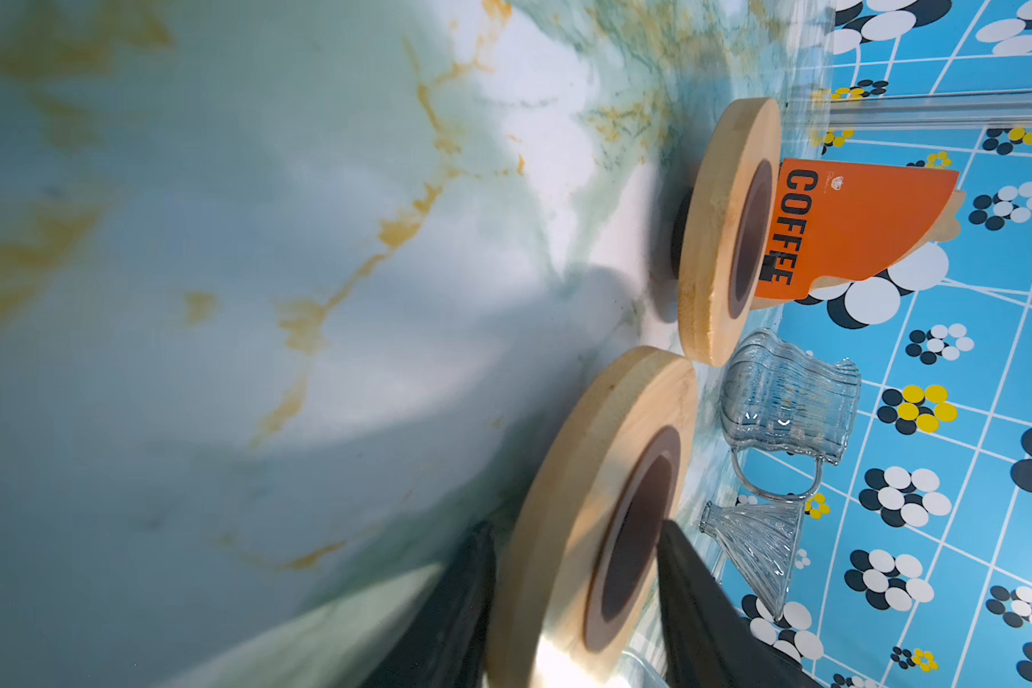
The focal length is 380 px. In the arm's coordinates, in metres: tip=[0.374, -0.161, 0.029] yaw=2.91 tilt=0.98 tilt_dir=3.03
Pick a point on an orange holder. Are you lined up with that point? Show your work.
Orange holder: pixel (857, 225)
Spot straight below the gripper: (570, 540)
Offset right in the image ≈ 0.320 m
Offset up in the image ≈ 0.035 m
Image right, in the arm's axes = (cos(yaw), sin(yaw)) = (cos(2.91), sin(2.91)) = (-0.973, 0.230)
Image up, in the arm's axes = (-sin(yaw), cos(yaw)) = (-0.230, -0.973)
Move = offset right · image right + offset up · image up = 0.320 · (-0.973, 0.230) + 0.035 · (-0.230, -0.973) = (-0.319, 0.040) m
Goal = tip + move = (0.374, -0.161) + (-0.319, 0.040) = (0.055, -0.121) m
Distance to move = √((-0.319)² + 0.040²) = 0.321 m
Lined up (within 0.02 m)? 0.321 ≥ 0.02, so no
